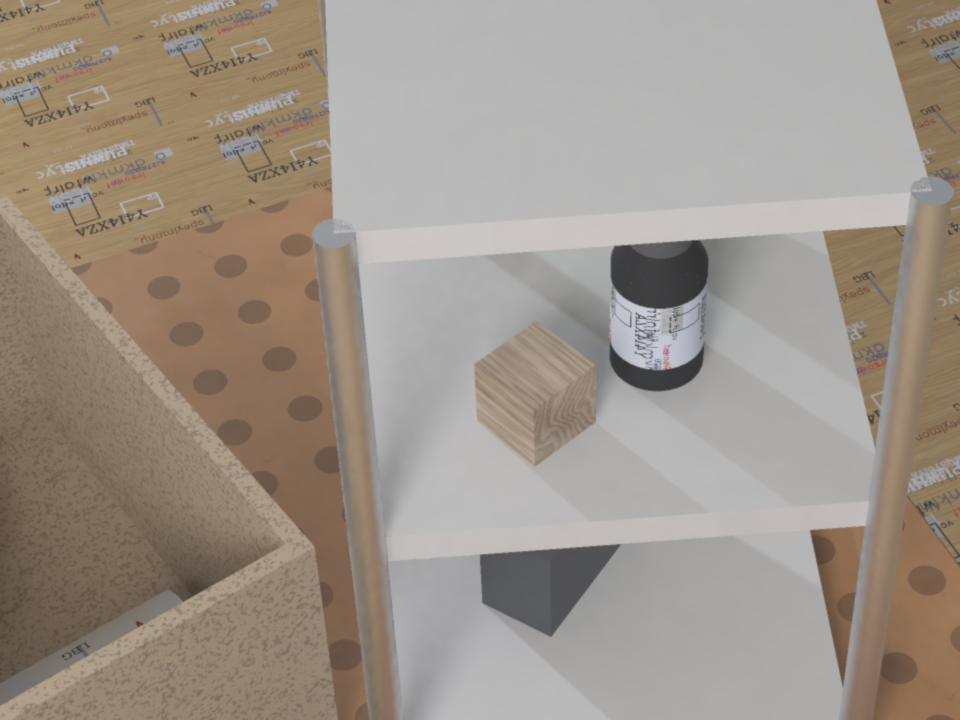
The bottle at (658, 313) lies at roughly 106.8 cm from the camera.
The actual distance between the bottle at (658, 313) and the block at (535, 393) is close to 6.7 cm.
Checking pixel (806, 602) against the block at (535, 393), the one with less depth is the block at (535, 393).
From pixel (707, 109) to pixel (244, 317) it is 53.6 cm.
The scene depth at pixel (244, 317) is 143.4 cm.
Given pixel (93, 418) and pixel (661, 375), the farther one from the lens is pixel (93, 418).
